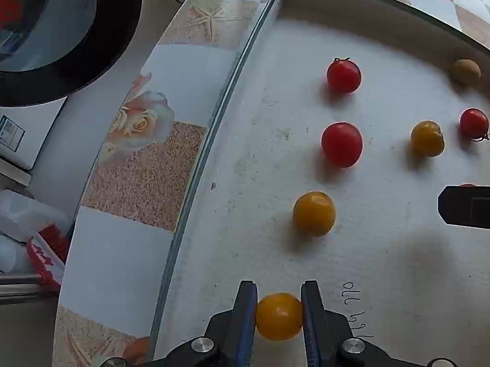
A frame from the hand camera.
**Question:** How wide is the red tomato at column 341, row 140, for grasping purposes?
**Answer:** I'd say 2.2 centimetres.

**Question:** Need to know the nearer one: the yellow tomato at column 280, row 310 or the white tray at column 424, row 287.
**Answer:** Pretty sure it's the yellow tomato.

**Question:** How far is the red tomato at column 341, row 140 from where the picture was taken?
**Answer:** The camera is 14.3 centimetres from the red tomato at column 341, row 140.

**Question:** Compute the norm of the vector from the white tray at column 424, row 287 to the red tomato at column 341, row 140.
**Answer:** approx 9.7 centimetres

